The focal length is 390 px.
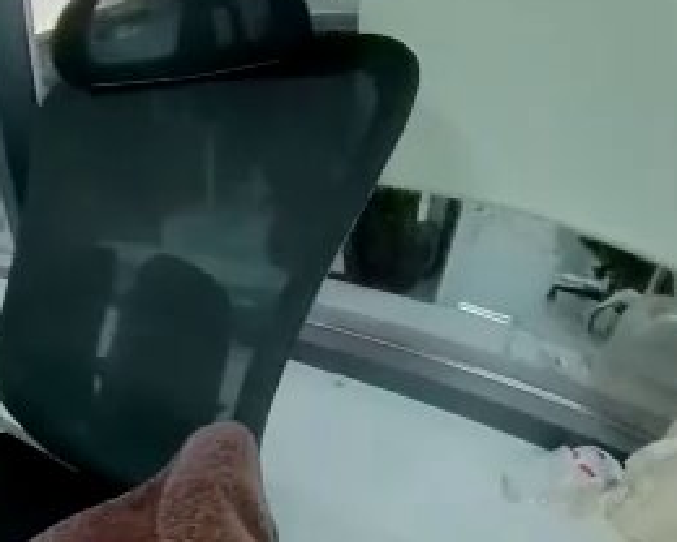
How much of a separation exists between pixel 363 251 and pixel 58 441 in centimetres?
98.5

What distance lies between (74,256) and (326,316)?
0.56 m

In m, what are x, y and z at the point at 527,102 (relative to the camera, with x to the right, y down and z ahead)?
(0.211, -0.191, 0.457)

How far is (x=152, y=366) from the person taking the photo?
0.39 m

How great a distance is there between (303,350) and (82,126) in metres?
0.55

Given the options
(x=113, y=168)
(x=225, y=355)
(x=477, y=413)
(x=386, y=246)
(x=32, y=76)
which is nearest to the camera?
(x=225, y=355)

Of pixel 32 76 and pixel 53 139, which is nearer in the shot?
pixel 53 139

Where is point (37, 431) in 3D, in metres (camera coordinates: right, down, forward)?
(-0.408, 0.199, 0.401)

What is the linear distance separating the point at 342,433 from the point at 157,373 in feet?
1.14

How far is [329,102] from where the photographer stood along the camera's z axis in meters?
0.41

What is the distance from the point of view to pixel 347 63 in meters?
0.41

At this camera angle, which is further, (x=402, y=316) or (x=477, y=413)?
(x=402, y=316)

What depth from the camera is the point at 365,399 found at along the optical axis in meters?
0.70

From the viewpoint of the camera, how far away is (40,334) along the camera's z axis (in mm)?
411

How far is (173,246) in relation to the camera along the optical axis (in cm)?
41.3

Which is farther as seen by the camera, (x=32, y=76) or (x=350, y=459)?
(x=32, y=76)

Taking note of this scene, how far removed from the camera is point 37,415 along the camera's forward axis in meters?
0.40

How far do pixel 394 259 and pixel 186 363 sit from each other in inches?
36.41

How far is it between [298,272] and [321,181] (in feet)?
0.30

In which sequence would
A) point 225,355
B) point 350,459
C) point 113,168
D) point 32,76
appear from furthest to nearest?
point 32,76 → point 350,459 → point 113,168 → point 225,355

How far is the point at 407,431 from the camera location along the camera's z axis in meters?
0.64

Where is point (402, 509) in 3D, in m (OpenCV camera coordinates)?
(0.107, 0.320, 0.496)

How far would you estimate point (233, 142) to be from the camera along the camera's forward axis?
42.5cm
